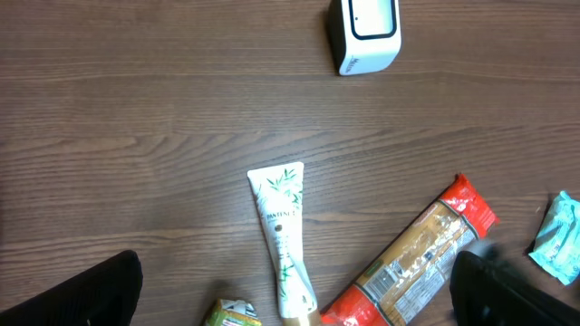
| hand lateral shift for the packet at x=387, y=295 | 13.1cm to the right |
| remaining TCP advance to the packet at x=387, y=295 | 21.0cm |
